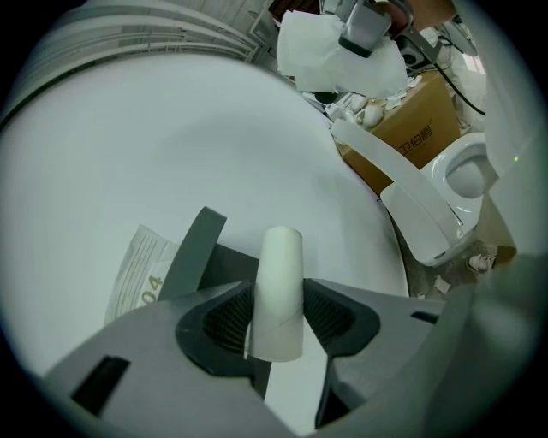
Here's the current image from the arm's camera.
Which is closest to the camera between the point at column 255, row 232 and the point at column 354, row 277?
It's the point at column 255, row 232.
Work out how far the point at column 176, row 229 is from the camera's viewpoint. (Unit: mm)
The point at column 176, row 229 sits about 143 mm away.
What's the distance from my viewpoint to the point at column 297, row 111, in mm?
I'd say 724 mm.
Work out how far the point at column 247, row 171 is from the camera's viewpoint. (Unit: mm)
Depth: 250 mm.
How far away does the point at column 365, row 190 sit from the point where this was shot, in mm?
That's 653 mm.
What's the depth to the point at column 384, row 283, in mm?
That's 364 mm.
